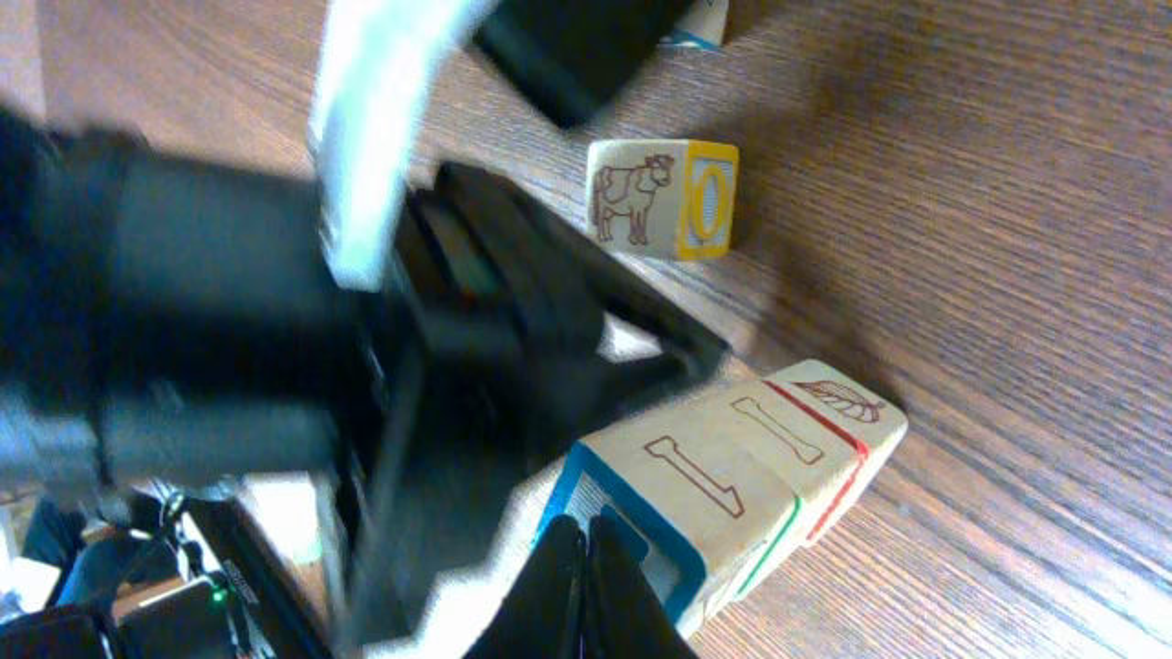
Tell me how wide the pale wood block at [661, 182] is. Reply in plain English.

Around 2.9 centimeters, I'd say.

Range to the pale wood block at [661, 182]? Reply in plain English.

I'd estimate 15.0 centimeters.

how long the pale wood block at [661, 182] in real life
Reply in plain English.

I'd say 4.1 centimeters.

